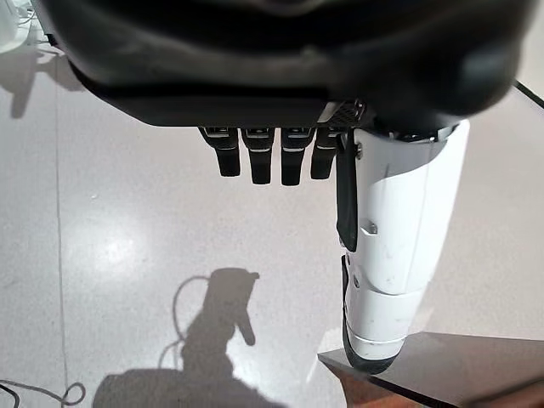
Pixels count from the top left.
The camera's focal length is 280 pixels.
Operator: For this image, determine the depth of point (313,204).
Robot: 72.8 centimetres
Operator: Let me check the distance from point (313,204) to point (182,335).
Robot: 42.0 centimetres
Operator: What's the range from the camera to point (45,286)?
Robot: 52.6 centimetres
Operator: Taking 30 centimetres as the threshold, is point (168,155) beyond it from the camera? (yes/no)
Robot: yes
